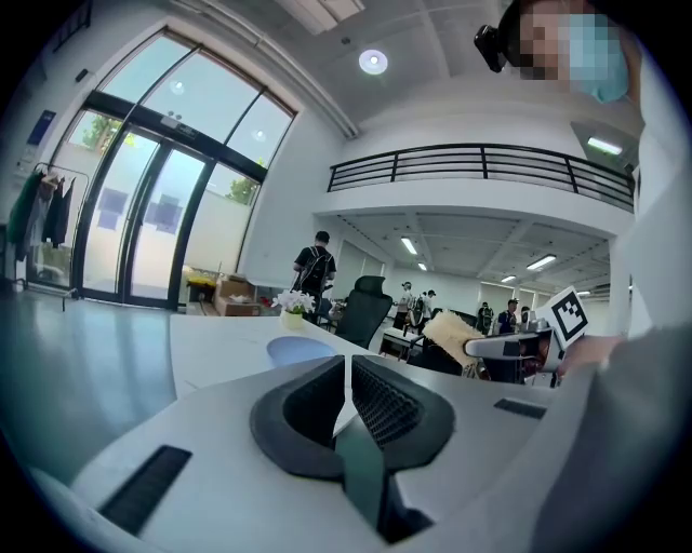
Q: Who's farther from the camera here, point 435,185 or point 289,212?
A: point 289,212
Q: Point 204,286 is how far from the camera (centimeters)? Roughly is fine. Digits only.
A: 189
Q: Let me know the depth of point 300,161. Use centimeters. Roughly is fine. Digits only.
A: 290
